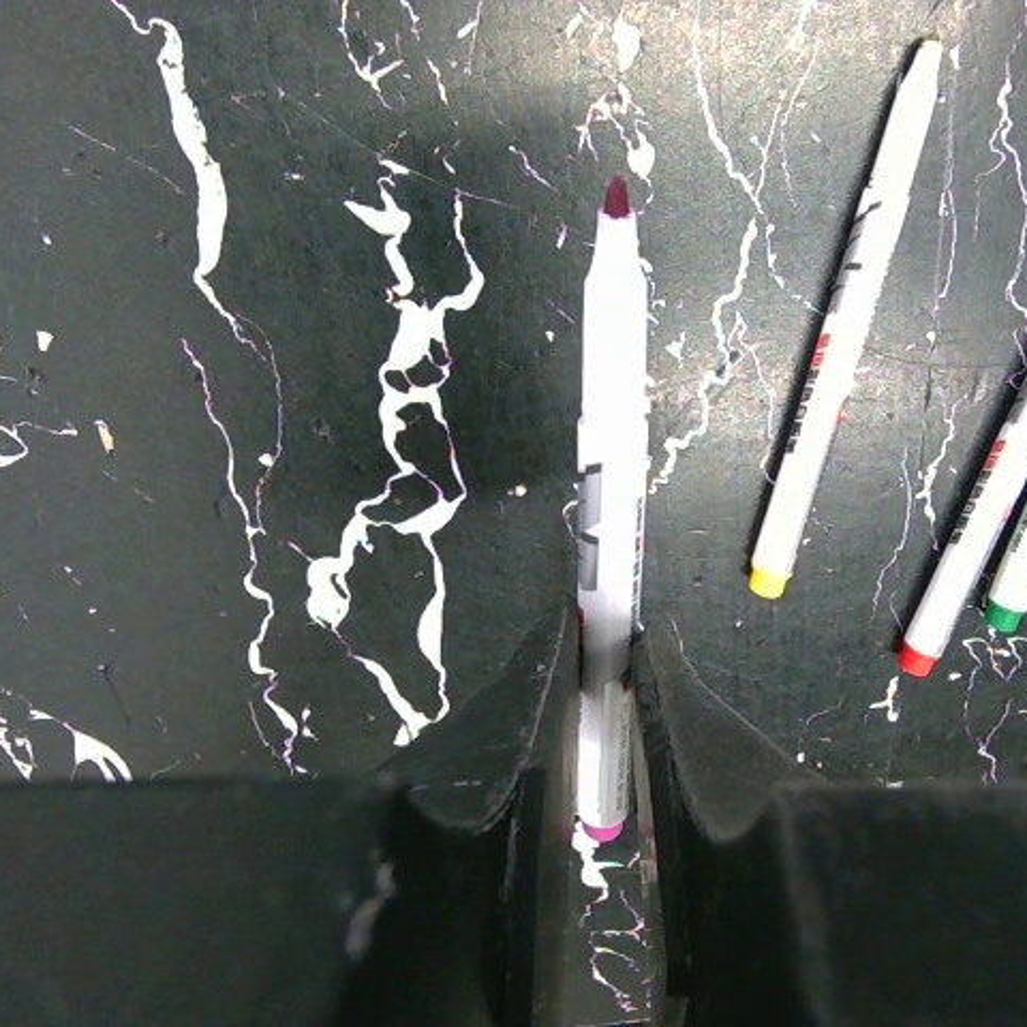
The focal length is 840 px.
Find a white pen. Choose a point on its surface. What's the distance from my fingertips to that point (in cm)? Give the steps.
Where the fingertips would meet: pixel (605, 625), depth ≈ 14.9 cm
White pen: pixel (880, 212), depth ≈ 17.9 cm
Forward = object depth − fingertip depth = 17.9 − 14.9 = 3.0 cm
Right of the fingertips ≈ 5.8 cm
Down from the fingertips ≈ -8.4 cm
Distance = √(forward² + right² + down²) = √(3.0² + 5.8² + (-8.4)²) = 10.6 cm
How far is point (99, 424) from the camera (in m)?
0.195
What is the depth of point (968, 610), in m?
0.233
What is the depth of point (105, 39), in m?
0.164
